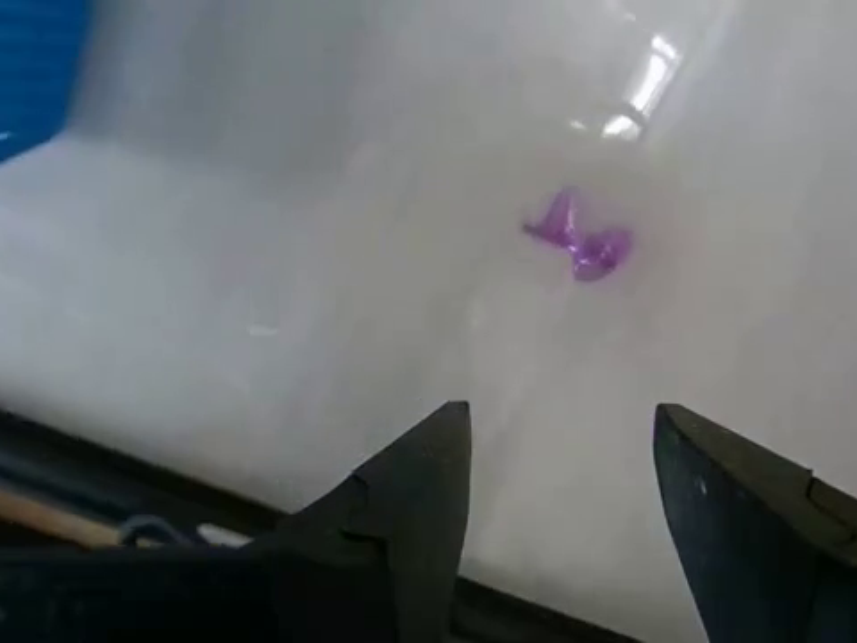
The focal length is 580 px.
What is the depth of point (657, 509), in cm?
25.2
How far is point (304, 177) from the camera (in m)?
0.20
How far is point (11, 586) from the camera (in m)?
0.04
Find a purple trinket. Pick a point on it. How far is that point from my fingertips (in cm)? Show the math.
Where the fingertips would meet: at (566, 428), depth ≈ 11.0 cm
Purple trinket: at (579, 236), depth ≈ 20.9 cm
Ahead = object depth − fingertip depth = 20.9 − 11.0 = 9.9 cm
Right of the fingertips ≈ 1.4 cm
Down from the fingertips ≈ -5.2 cm
Distance = √(ahead² + right² + down²) = √(9.9² + 1.4² + (-5.2)²) = 11.3 cm
